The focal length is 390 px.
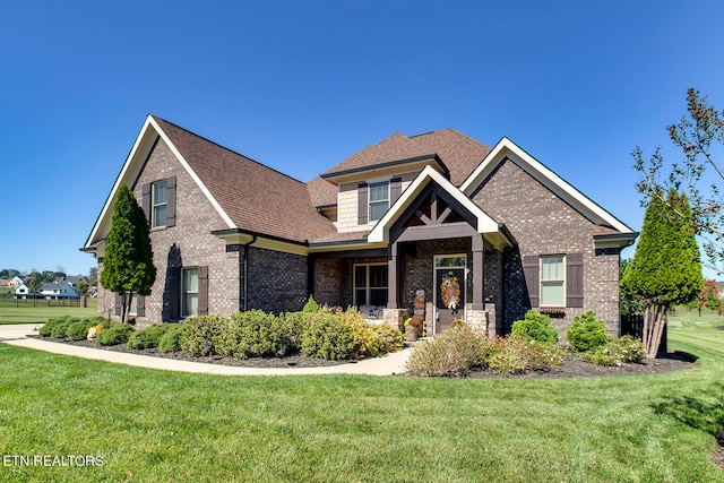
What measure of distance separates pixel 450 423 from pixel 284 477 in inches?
89.4

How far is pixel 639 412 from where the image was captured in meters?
5.52

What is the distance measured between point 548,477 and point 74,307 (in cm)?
5190

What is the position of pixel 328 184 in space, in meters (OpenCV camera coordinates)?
(-1.64, -2.78, 19.31)

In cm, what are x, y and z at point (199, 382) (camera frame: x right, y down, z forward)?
(-284, 247, 686)

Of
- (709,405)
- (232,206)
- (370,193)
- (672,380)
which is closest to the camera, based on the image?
(709,405)

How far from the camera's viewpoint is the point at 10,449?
4070 millimetres

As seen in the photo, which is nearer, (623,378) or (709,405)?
(709,405)

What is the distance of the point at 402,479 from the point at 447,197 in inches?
342

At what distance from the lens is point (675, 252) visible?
996 cm

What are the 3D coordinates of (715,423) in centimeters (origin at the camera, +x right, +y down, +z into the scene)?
(472, 243, 524)

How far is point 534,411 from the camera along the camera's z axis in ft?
17.9

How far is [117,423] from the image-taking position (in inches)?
188

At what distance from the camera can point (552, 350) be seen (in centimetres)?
880

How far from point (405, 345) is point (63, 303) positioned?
167 ft

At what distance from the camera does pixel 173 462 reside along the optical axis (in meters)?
3.79

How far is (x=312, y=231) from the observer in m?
15.4

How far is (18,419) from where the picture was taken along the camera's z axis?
4.96 m

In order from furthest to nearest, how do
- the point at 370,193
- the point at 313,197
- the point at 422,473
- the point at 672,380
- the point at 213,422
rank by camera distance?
1. the point at 313,197
2. the point at 370,193
3. the point at 672,380
4. the point at 213,422
5. the point at 422,473

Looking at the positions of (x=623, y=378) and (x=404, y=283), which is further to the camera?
(x=404, y=283)

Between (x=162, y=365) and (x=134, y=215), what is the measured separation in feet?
23.4

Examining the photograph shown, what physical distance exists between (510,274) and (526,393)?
6.98 m

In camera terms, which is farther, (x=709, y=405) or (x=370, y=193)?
(x=370, y=193)
